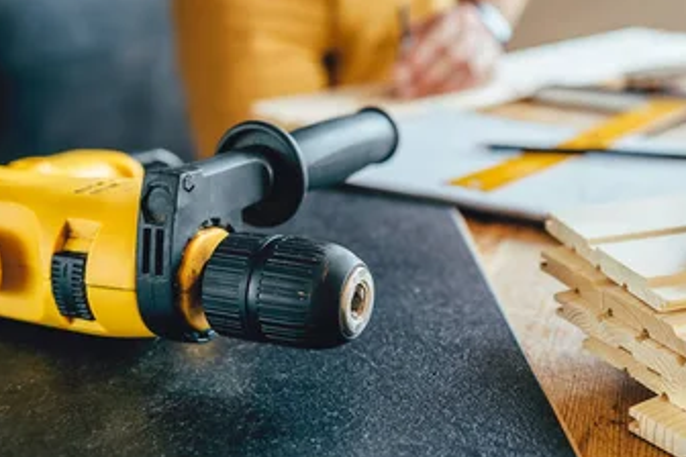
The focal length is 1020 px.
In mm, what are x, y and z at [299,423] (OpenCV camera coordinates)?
(-18, 82, 440)

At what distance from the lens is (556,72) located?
3.59 feet

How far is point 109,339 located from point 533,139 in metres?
0.44

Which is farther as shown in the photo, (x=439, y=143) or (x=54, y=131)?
(x=54, y=131)

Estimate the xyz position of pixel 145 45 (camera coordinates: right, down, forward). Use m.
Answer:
(-0.35, -0.33, 1.86)

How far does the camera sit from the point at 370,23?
129 centimetres

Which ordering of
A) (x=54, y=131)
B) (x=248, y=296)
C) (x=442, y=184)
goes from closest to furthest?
(x=248, y=296)
(x=442, y=184)
(x=54, y=131)

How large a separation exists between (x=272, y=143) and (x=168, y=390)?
5.6 inches

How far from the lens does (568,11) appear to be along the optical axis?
76.4 inches

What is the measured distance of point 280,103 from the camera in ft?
3.31

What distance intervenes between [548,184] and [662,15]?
4.15 feet

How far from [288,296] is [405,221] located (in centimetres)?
28

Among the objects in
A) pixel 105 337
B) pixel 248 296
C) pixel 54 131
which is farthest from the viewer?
pixel 54 131

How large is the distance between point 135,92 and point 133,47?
0.26 feet

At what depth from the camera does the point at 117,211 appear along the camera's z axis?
0.49 meters

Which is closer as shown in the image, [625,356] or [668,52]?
[625,356]

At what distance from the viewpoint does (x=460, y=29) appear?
1.03 metres

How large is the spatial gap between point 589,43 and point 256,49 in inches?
16.2

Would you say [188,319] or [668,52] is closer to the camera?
[188,319]

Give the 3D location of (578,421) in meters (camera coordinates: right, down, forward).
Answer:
(0.10, 0.08, 0.43)

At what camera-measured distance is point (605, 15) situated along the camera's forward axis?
1.91 meters

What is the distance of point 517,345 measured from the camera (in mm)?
502

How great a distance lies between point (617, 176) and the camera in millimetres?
734
